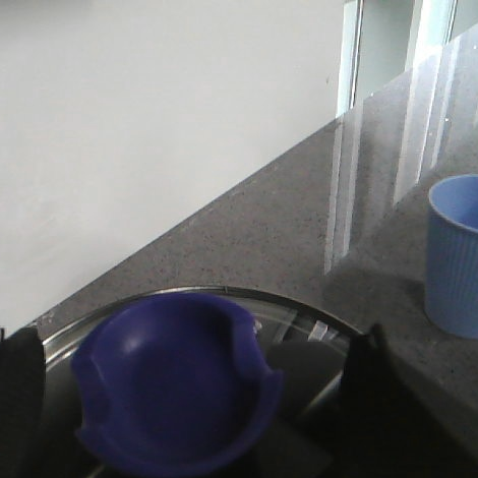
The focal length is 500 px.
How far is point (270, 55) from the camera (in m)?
0.578
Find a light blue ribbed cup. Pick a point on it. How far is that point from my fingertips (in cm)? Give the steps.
Where the fingertips would meet: pixel (194, 366), depth ≈ 11.6 cm
Light blue ribbed cup: pixel (474, 214), depth ≈ 38.0 cm
Ahead = object depth − fingertip depth = 38.0 − 11.6 = 26.4 cm
Right of the fingertips ≈ 20.9 cm
Down from the fingertips ≈ -4.0 cm
Straight-line distance = √(ahead² + right² + down²) = √(26.4² + 20.9² + (-4.0)²) = 33.9 cm
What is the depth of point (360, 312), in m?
0.432
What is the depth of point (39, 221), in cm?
40.4
